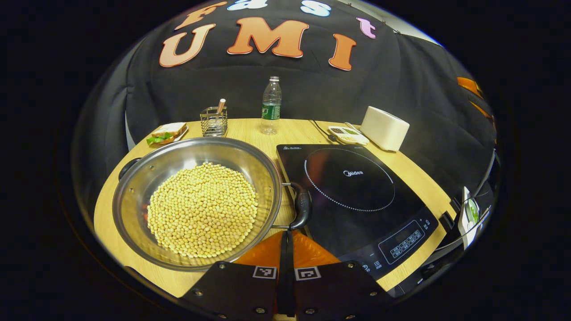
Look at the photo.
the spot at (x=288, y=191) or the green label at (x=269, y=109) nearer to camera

The nearer one is the spot at (x=288, y=191).

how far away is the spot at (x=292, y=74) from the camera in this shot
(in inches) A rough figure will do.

Its depth is about 22 in.

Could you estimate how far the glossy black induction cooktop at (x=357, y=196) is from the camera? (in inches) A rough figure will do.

Its depth is about 8 in.

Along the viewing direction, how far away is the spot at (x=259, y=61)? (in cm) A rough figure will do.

Estimated at 50 cm.

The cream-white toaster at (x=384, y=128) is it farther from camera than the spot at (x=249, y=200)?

Yes

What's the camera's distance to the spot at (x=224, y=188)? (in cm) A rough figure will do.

Estimated at 23 cm.

